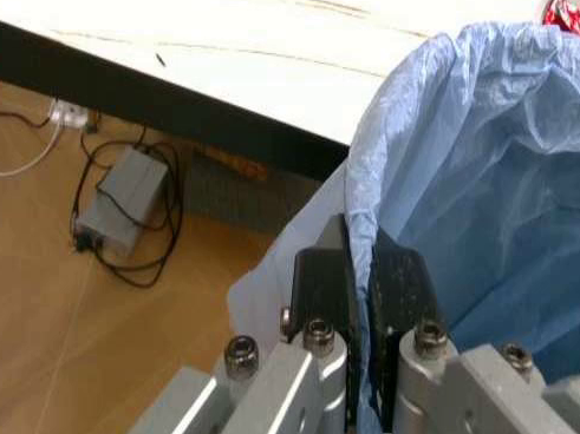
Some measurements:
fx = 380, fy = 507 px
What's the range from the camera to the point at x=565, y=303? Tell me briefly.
The camera is 20.0 centimeters from the point at x=565, y=303.

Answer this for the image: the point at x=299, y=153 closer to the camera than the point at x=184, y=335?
yes

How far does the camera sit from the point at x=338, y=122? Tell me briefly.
Its depth is about 28.1 centimeters.

